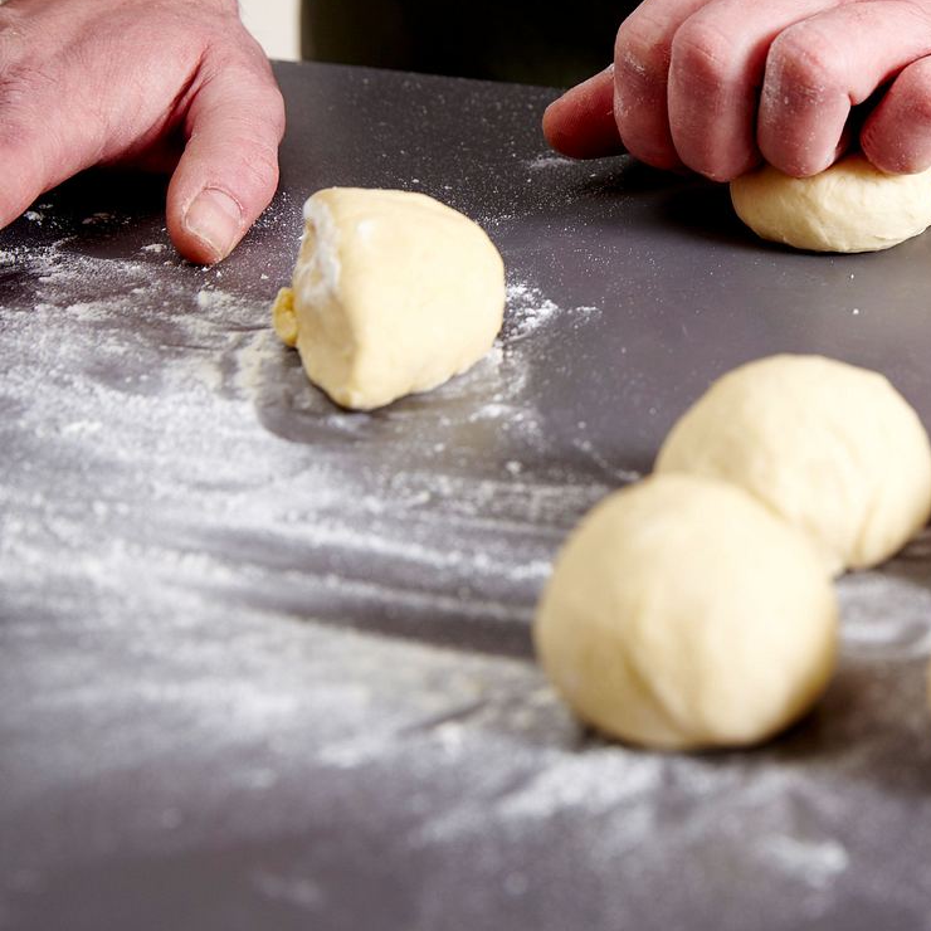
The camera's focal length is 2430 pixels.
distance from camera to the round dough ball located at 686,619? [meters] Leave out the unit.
0.573
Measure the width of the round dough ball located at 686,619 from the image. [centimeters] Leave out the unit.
7.1
